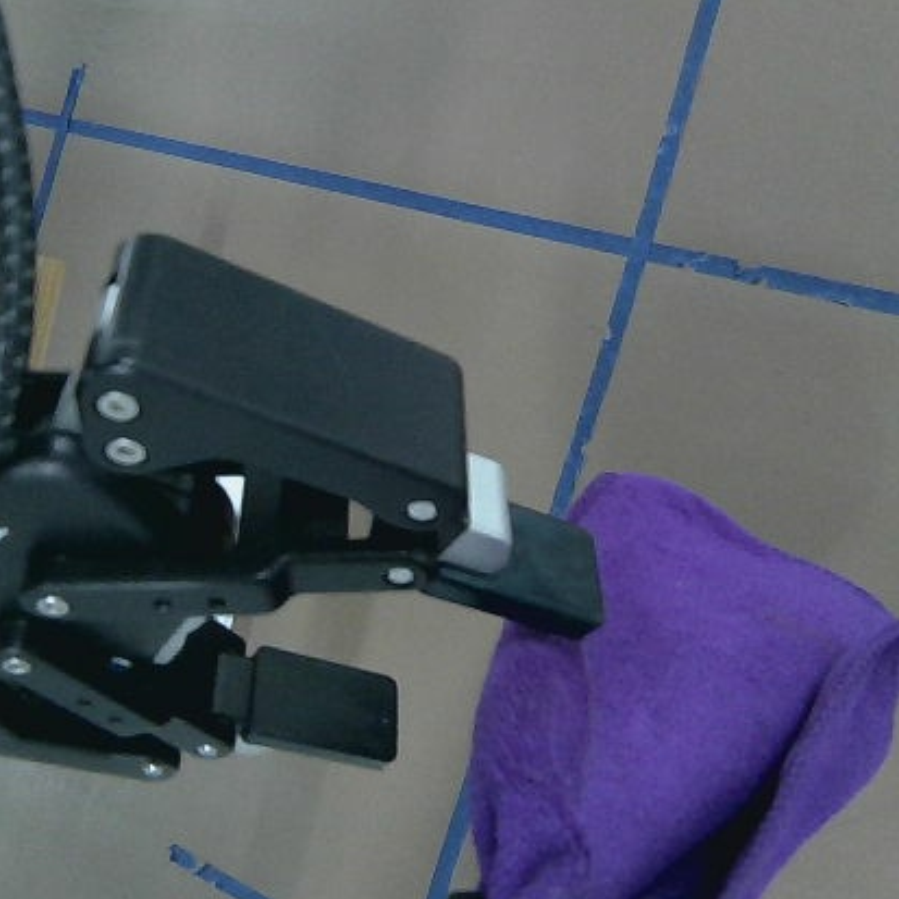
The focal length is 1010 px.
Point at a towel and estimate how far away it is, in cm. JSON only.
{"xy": [658, 758], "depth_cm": 21.7}
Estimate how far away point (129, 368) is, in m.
0.16
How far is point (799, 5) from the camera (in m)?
0.48
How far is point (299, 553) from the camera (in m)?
0.20
